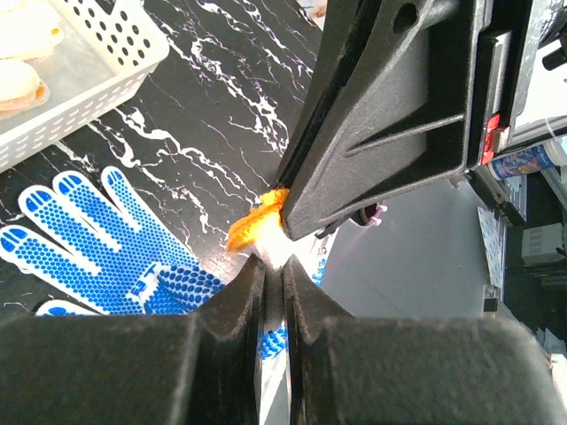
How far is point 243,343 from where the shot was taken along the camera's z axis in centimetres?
7.4

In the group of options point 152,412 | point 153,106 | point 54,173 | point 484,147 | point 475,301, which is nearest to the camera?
point 152,412

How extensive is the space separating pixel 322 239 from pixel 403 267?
0.186 m

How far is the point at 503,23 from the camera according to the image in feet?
0.394

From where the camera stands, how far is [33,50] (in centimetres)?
30.0

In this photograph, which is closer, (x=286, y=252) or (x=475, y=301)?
(x=286, y=252)

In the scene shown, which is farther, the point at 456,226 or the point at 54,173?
the point at 456,226

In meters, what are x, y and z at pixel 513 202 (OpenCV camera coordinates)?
(0.605, -0.034, 0.878)

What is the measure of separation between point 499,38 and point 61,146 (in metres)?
0.342

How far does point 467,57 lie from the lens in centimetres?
11.7

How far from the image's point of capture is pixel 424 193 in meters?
0.683

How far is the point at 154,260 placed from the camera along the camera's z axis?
1.113ft

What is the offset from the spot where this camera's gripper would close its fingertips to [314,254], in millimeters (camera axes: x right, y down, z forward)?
(52, 34, 320)

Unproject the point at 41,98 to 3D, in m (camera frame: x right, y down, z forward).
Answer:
(-0.212, -0.105, 0.309)

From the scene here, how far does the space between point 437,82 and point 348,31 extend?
1.52 inches

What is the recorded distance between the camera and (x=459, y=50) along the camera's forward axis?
0.386 ft

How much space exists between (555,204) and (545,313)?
39.90 inches

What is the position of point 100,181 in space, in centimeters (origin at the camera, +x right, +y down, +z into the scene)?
(-16.9, -3.2, 33.2)

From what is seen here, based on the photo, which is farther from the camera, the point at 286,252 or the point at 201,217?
the point at 201,217

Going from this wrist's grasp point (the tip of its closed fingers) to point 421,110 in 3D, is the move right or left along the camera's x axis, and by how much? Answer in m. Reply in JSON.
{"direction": "right", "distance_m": 0.057}

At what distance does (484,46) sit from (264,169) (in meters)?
0.354

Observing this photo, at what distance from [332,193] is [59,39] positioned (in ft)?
1.147

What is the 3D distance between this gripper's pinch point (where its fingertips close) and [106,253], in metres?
0.227

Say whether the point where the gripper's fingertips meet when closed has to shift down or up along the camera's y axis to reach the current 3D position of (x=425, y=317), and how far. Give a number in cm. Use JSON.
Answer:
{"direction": "down", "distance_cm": 15.4}

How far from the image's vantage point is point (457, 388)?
0.098 feet

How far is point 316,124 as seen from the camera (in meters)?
0.125

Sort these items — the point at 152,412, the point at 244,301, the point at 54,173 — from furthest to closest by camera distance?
the point at 54,173
the point at 244,301
the point at 152,412
